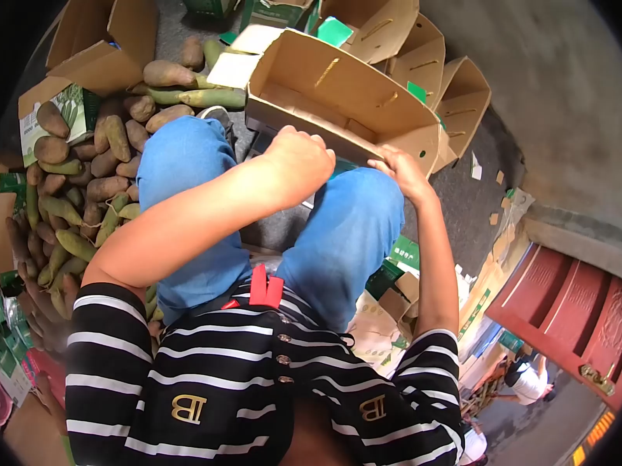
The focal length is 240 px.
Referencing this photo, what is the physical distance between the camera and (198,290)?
1.046ft

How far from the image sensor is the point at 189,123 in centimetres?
21.1

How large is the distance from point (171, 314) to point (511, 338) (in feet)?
8.61

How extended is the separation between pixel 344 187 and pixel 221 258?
208 millimetres

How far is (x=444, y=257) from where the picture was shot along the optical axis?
0.34 meters

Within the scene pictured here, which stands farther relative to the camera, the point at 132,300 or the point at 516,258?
the point at 516,258

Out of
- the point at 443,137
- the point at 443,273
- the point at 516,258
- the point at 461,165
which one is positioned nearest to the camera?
the point at 443,273

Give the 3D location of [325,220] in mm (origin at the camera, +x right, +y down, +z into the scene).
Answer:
(23, -19, 366)

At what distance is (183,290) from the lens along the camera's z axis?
309 mm

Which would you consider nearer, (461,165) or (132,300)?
(132,300)

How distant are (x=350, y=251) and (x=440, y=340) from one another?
19.1cm

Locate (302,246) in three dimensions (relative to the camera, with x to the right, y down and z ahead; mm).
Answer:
(-14, 24, 417)

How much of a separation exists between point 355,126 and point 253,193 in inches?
20.41

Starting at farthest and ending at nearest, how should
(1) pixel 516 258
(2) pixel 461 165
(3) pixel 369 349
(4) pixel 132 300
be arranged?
(1) pixel 516 258 > (3) pixel 369 349 > (2) pixel 461 165 > (4) pixel 132 300

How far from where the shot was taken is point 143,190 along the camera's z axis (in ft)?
0.65

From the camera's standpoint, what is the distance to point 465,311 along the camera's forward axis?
1149mm

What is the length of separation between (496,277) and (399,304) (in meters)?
1.15

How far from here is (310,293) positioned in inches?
16.10

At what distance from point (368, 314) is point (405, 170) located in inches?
27.99

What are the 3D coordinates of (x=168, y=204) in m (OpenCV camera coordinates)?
(-0.129, -0.025, 0.189)

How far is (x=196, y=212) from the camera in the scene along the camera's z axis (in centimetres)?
19.1

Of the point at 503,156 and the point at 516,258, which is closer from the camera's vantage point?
the point at 503,156

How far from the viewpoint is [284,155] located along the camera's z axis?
0.22 m
